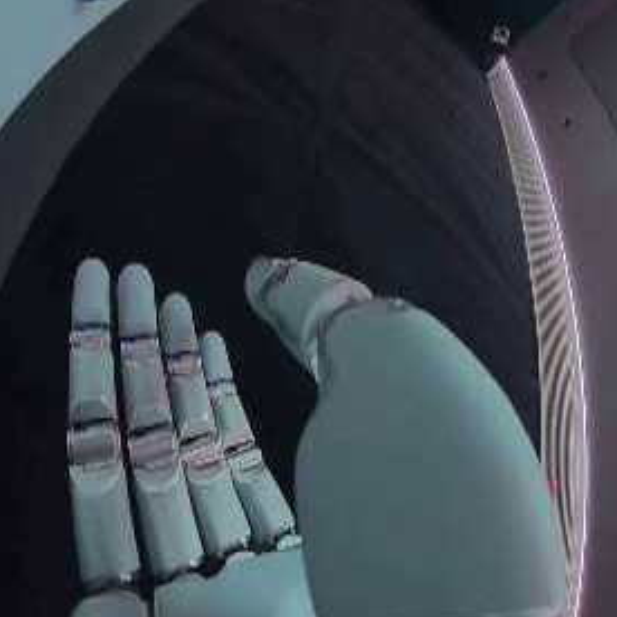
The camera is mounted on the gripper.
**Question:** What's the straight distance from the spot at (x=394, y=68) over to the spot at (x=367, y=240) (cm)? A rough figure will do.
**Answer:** 93 centimeters

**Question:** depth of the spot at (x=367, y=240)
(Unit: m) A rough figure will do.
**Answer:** 0.88 meters

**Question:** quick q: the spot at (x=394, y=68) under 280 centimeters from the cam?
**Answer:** Yes

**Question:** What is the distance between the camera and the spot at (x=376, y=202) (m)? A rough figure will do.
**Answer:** 0.94 meters

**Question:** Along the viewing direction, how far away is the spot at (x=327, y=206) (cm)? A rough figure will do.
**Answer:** 85 centimeters

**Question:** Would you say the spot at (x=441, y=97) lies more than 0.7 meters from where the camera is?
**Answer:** Yes

